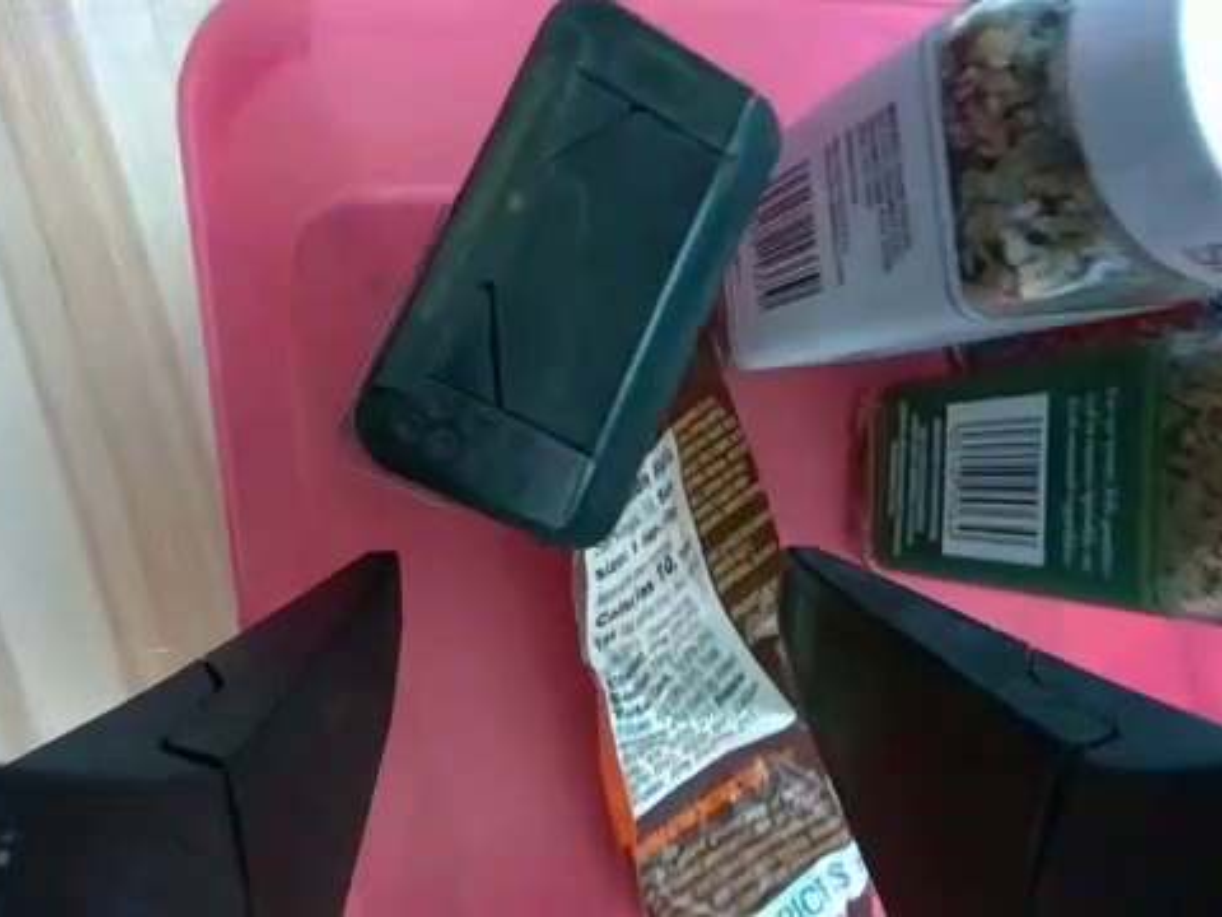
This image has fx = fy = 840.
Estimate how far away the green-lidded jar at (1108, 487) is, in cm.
13.0
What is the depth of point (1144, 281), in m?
0.10
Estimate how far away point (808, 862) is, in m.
0.15
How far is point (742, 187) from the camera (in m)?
0.09
